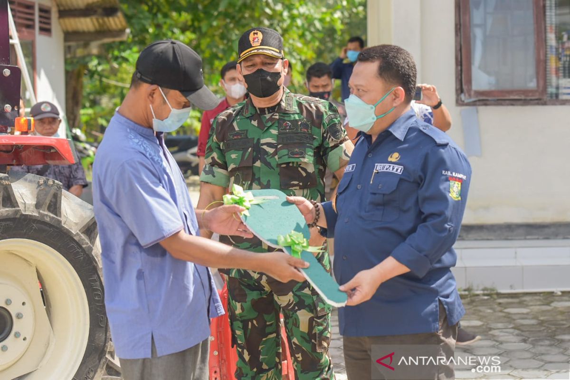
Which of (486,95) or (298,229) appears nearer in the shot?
(298,229)

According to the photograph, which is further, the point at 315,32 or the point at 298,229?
the point at 315,32

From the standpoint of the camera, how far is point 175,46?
8.40 ft

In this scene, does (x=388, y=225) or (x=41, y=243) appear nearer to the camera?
(x=388, y=225)

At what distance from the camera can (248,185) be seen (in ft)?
11.9

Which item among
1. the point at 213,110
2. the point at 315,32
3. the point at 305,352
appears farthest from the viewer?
the point at 315,32

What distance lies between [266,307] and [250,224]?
0.90 m

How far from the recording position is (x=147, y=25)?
10523 millimetres

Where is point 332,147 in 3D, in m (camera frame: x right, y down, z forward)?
(0.24, -0.22, 3.64)

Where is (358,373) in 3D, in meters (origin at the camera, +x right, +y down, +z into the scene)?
(0.29, 0.73, 2.83)

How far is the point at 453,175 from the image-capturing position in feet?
8.51

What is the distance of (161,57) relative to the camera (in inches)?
99.3

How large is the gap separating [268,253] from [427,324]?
64cm

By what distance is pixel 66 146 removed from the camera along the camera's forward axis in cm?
421

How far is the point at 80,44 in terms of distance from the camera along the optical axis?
33.8 feet

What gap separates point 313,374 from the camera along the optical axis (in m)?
3.51

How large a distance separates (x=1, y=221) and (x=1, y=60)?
109 cm

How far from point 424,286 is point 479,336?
2.97 m

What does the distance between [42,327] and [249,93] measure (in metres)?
1.72

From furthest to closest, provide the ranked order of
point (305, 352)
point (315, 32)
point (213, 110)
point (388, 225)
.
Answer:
1. point (315, 32)
2. point (213, 110)
3. point (305, 352)
4. point (388, 225)

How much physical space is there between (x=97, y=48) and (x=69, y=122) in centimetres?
165

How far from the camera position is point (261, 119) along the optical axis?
3.68m

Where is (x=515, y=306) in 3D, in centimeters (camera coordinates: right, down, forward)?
(201, 101, 621)
